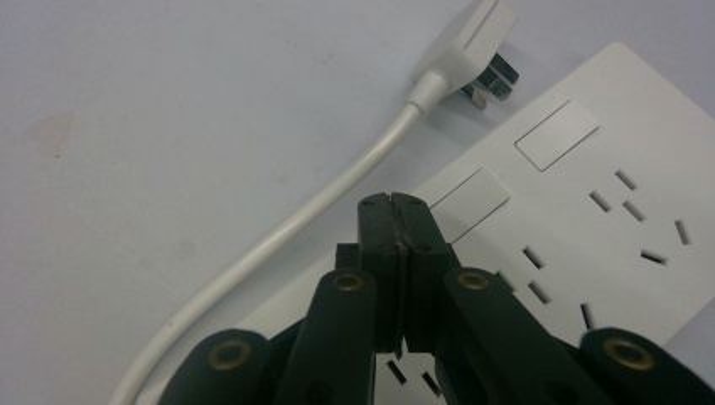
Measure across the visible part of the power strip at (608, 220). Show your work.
Physical size ≈ 8.5 cm
Endpoints: (525, 108), (685, 323)
Size in pixels = sqrt((685 - 525)^2 + (323 - 108)^2) = 268 px
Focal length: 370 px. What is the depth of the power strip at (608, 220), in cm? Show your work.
Distance from the camera = focal length * physical size / size in pixels = 370 * 8.5 / 268 = 11.7 cm
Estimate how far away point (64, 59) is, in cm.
17.9
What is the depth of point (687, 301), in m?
0.114
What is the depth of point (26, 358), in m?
0.141
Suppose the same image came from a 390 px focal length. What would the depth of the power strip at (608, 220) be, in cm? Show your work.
Distance from the camera = focal length * physical size / size in pixels = 390 * 8.5 / 268 = 12.4 cm
